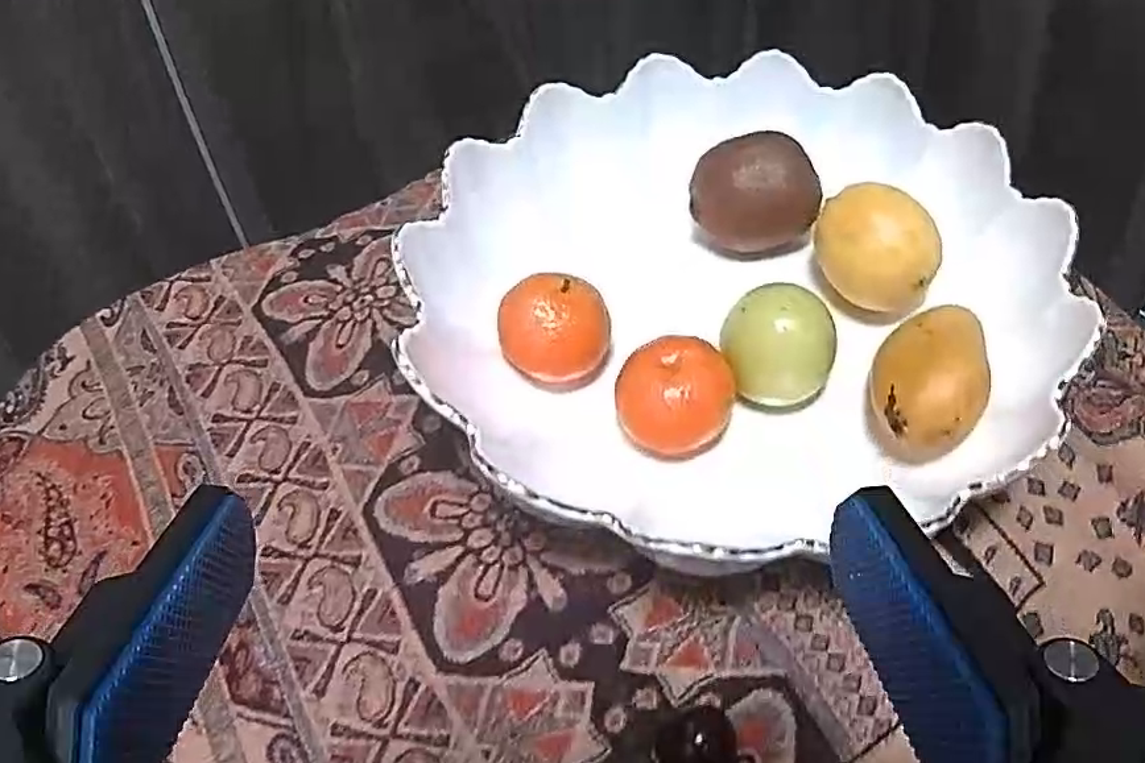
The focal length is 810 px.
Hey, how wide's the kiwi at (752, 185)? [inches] 2.4 inches.
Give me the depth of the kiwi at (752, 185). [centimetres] 35.8 centimetres.
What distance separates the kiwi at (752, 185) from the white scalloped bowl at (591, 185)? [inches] 3.2 inches.
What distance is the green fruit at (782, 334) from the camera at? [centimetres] 29.7 centimetres.
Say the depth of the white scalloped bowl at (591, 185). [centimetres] 39.8 centimetres.
